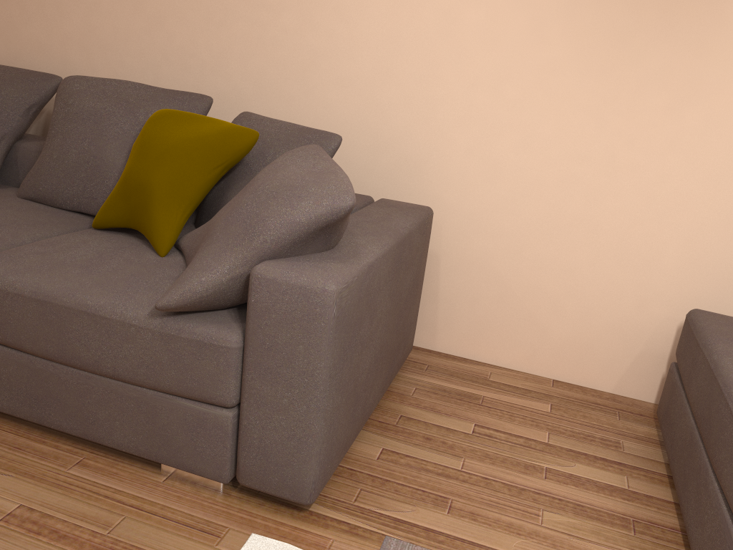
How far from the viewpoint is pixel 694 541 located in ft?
6.12

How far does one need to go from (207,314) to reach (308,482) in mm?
569

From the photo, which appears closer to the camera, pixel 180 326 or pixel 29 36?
pixel 180 326

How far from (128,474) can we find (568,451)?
1.58 metres

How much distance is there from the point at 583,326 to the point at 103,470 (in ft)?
6.81

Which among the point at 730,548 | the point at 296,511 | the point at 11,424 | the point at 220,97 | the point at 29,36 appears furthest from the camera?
the point at 29,36

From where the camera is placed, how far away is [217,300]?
1.81 metres

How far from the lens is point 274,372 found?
1.76 m

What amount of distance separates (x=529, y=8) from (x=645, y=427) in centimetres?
182

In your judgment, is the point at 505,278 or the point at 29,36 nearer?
the point at 505,278

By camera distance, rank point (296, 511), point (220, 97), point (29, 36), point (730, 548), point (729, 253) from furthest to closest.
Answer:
1. point (29, 36)
2. point (220, 97)
3. point (729, 253)
4. point (296, 511)
5. point (730, 548)

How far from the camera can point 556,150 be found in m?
2.75

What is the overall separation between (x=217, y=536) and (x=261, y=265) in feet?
2.55

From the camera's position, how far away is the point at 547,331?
2.97 m

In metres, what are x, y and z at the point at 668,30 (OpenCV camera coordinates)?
(1.19, -0.97, 2.51)

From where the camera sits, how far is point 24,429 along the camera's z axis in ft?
7.04

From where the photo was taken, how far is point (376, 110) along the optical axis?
2.94m

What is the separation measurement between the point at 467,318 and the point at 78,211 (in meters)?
1.82

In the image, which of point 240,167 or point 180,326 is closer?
point 180,326

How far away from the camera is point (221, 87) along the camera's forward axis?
3149 millimetres

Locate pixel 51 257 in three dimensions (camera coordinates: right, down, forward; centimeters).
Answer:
(-106, -6, 214)

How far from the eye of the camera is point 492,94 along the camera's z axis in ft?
9.09

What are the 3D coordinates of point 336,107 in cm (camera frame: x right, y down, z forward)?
(-14, -79, 300)
